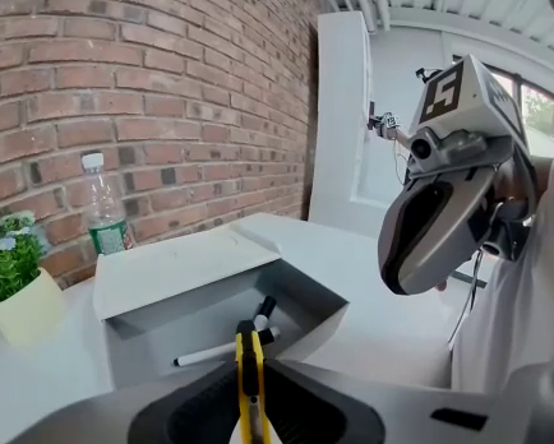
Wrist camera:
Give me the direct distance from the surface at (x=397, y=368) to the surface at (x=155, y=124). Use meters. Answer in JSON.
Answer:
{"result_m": 0.630}
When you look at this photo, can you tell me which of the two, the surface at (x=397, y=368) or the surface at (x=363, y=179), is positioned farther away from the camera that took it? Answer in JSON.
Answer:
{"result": "surface at (x=363, y=179)"}
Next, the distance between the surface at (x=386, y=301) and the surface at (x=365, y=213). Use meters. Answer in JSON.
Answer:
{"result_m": 0.926}
